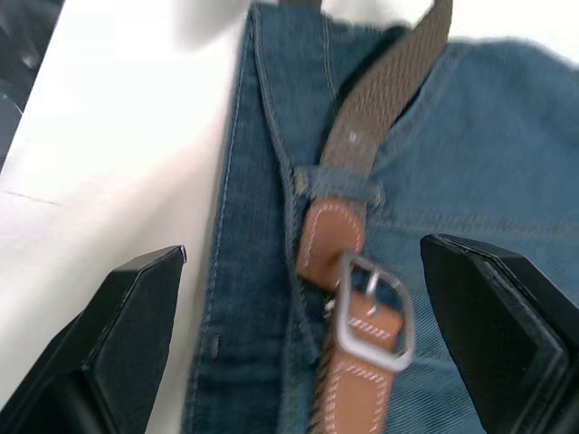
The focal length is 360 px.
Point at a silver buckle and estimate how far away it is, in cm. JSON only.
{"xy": [355, 345], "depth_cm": 13.1}
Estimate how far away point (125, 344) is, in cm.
6.5
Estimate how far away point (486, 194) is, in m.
0.21
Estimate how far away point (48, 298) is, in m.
0.14
